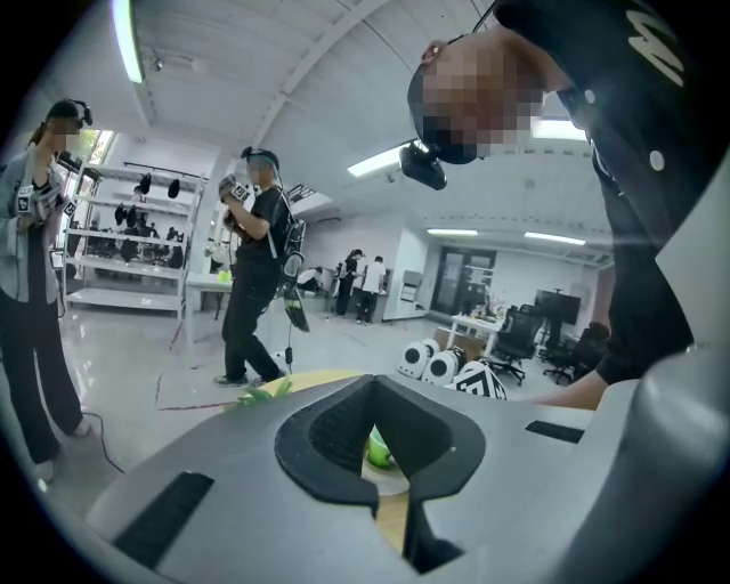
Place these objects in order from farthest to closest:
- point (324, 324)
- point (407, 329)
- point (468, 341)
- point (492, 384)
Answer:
point (407, 329), point (324, 324), point (468, 341), point (492, 384)

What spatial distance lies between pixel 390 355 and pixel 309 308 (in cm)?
205.1

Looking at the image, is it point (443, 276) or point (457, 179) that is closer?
point (457, 179)

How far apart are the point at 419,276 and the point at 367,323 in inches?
59.07

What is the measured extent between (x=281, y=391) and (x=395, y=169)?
3113mm

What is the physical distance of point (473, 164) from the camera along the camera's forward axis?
5.617ft

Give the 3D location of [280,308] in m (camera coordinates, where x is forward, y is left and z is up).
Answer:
(3.113, 1.719, -0.354)

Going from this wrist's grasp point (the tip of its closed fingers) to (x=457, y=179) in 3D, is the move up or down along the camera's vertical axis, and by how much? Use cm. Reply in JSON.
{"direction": "up", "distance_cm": 180.3}

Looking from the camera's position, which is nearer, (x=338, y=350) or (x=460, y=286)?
(x=338, y=350)

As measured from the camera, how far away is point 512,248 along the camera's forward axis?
12.475ft

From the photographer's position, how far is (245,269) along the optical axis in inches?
35.89

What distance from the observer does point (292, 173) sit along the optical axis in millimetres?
2722

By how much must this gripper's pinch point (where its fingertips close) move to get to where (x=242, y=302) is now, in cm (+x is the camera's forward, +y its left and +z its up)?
(82.1, 79.3, -2.5)

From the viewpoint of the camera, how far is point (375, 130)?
1669 millimetres

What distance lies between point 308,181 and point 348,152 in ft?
3.93

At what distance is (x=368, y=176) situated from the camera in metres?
2.78

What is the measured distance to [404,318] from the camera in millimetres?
4675

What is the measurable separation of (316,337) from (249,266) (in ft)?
5.61

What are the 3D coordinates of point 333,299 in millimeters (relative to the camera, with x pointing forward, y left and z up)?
(3796, 787, -204)

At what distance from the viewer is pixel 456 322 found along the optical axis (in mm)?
2067

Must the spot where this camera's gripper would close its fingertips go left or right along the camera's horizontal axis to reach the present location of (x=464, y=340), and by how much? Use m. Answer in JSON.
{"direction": "right", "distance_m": 1.248}

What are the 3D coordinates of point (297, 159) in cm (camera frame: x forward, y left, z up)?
(244.0, 124.4, 228.0)

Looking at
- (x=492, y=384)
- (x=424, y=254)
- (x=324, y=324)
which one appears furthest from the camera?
(x=424, y=254)

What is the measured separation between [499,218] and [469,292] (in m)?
2.37

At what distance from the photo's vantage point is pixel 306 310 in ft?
11.50

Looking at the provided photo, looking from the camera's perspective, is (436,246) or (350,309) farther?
(436,246)

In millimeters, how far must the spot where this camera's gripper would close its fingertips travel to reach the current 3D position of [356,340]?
2613
